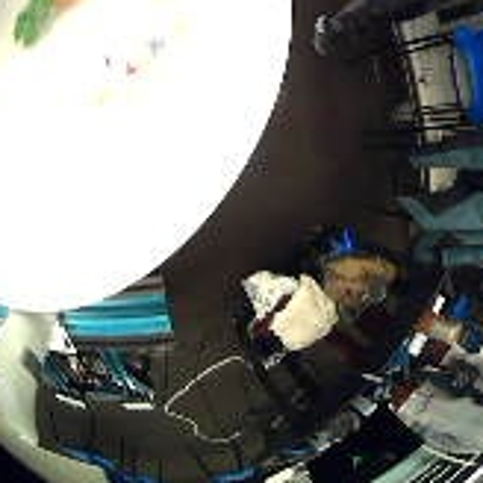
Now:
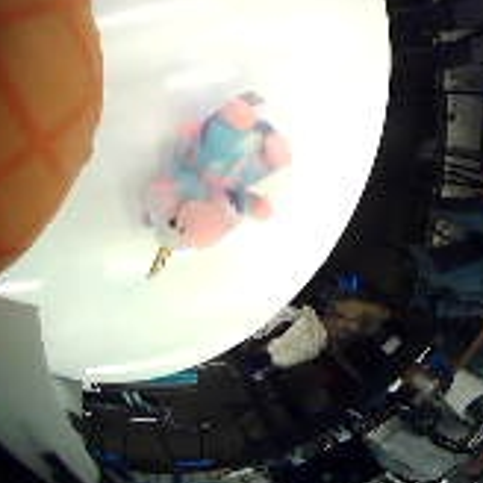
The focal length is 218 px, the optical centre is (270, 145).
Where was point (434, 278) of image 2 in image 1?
[431, 221]
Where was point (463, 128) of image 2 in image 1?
[435, 85]
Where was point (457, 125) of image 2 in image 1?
[428, 84]
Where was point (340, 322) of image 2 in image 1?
[339, 284]
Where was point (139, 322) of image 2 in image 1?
[89, 203]
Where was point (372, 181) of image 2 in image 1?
[351, 147]
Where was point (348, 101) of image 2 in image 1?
[253, 10]
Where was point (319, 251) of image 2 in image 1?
[250, 130]
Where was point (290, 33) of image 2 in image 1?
out of view
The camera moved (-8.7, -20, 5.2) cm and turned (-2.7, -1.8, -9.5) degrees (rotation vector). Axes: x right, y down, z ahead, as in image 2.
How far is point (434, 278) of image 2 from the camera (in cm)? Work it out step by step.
In image 1: (431, 221)
Lens distortion: too large to triangulate
Estimated depth ≈ 76.9 cm
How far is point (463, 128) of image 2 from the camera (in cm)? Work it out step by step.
In image 1: (435, 85)
Lens distortion: too large to triangulate
Estimated depth ≈ 171.8 cm
